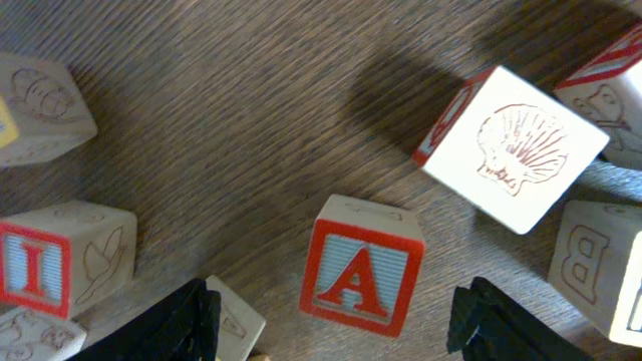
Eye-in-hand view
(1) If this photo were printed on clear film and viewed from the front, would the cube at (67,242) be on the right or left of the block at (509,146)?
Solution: Left.
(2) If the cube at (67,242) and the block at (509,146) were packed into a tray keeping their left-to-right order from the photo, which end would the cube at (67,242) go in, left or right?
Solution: Left.
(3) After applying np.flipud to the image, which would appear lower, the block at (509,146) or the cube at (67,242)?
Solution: The block.
